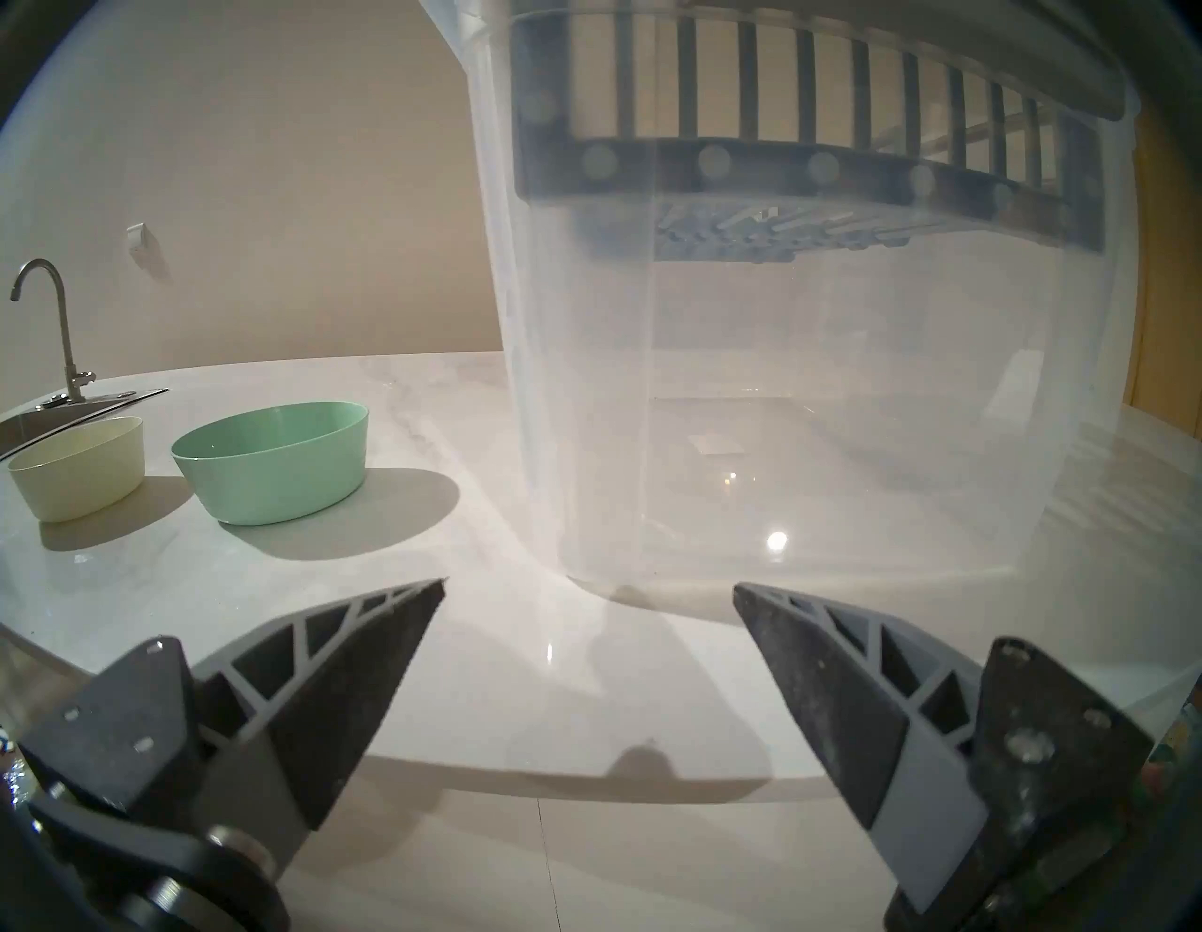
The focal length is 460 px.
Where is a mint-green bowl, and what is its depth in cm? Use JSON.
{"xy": [272, 463], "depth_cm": 22.0}
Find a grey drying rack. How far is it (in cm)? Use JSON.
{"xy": [808, 142], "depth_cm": 12.0}
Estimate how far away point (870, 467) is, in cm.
16.6
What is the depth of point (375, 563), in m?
0.21
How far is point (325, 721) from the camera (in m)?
0.07
